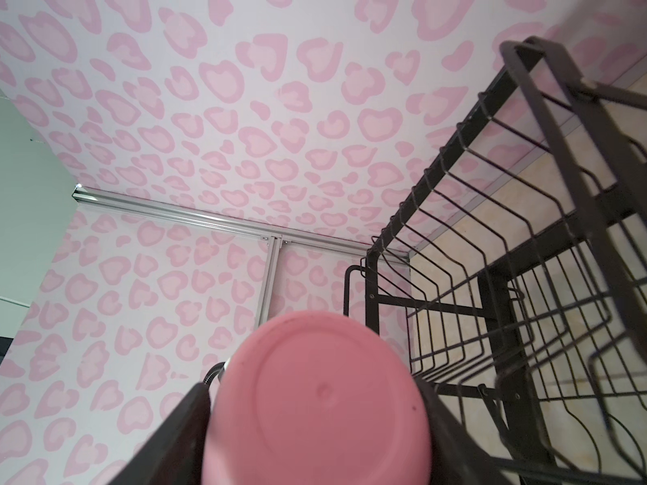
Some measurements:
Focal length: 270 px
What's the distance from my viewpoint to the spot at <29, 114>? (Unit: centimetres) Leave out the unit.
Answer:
51.6
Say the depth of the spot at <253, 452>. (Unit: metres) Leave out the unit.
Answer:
0.069
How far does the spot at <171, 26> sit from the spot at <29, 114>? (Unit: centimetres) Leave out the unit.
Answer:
41.8
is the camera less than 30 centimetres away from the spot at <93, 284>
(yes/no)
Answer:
No
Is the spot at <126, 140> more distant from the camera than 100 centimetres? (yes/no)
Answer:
No
